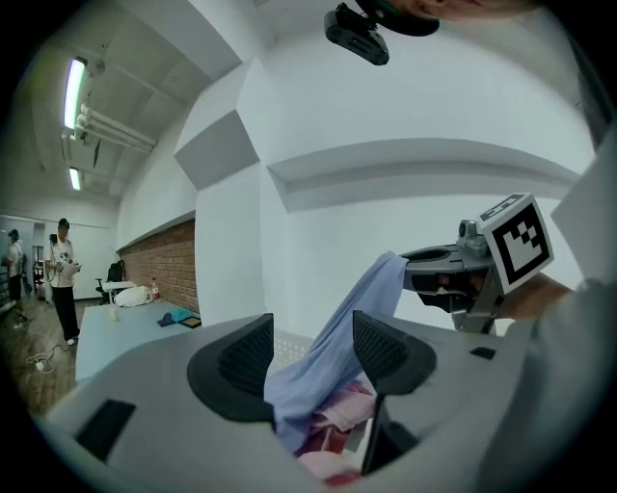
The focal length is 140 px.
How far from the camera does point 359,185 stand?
53.8cm

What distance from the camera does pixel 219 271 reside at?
1.678 ft

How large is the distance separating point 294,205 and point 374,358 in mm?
616

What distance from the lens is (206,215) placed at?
22.00 inches

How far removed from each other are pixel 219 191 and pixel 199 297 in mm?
490

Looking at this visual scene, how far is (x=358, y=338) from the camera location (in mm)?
80

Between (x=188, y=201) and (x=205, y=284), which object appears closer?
(x=205, y=284)

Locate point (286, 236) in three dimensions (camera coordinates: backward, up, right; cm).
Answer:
(-60.8, 3.6, -9.9)

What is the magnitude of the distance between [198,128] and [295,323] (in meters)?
0.919

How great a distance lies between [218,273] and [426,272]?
0.624m

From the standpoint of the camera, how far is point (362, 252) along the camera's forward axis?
1.707 ft

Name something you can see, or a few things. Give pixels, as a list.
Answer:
- blue garment (337, 331)

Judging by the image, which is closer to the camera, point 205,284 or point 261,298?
point 261,298

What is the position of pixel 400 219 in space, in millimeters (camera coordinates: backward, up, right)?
(-478, 94, 330)

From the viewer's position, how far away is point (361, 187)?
535mm

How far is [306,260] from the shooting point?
23.33 inches

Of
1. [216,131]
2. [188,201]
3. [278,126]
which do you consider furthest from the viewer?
[188,201]

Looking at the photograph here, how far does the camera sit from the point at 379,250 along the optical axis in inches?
19.64
